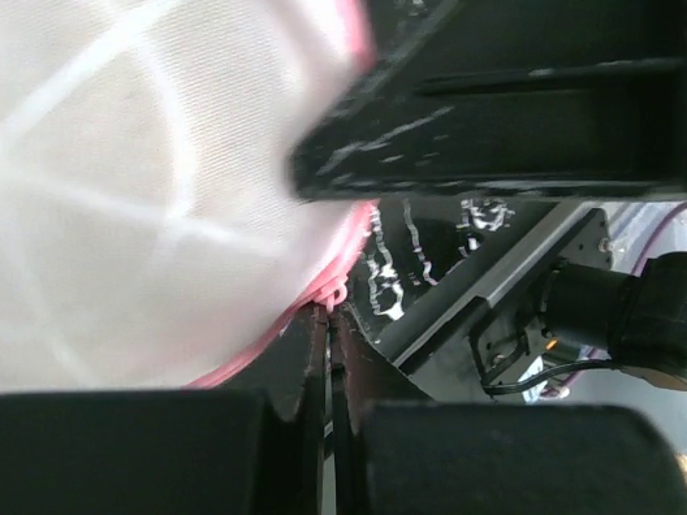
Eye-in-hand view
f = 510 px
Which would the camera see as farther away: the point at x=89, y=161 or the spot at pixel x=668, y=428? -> The spot at pixel x=668, y=428
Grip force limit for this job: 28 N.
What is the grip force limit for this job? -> The grip force limit is 28 N.
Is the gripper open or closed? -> It looks closed or nearly closed.
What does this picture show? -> A close-up from a gripper's camera shows pale fabric with a pink edge beside black gripper parts, with a dark surface, a metal rail and cables behind.
